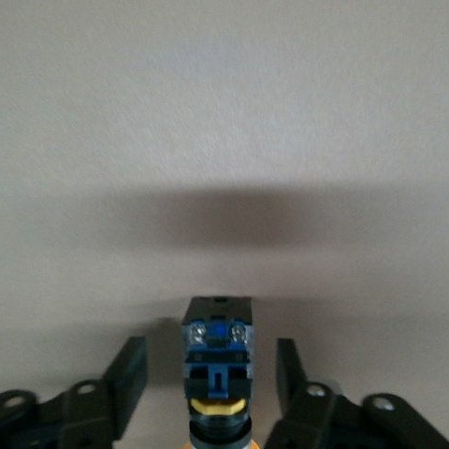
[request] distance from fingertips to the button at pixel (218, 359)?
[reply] 18 mm.
